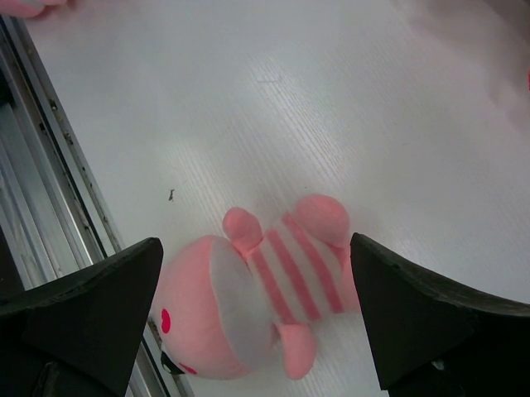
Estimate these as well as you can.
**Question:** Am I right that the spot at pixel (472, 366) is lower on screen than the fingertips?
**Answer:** Yes.

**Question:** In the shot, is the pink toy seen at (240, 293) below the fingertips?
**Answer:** Yes.

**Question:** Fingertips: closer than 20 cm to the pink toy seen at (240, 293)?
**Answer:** Yes.

